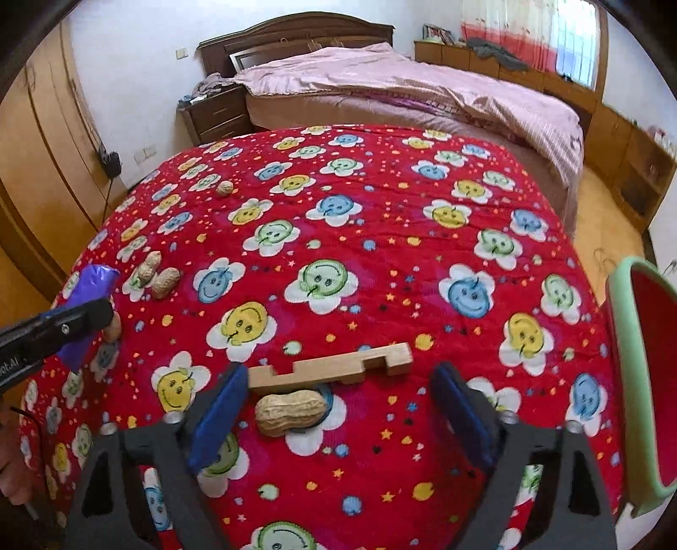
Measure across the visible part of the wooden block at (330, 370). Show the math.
True span ≈ 1.2 cm
Edge pixels: (328, 356), (332, 382)
Span in the image = √((332 - 328)² + (382 - 356)²) = 26 px
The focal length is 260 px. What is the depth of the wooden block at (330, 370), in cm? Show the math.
Distance from the camera = focal length × true span / span in the image = 260 × 1.2 / 26 = 12.0 cm
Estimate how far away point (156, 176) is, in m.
0.306
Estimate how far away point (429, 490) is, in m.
0.083
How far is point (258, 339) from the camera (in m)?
0.133
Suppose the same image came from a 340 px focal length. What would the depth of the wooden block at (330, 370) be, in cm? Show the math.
Distance from the camera = focal length × true span / span in the image = 340 × 1.2 / 26 = 15.7 cm
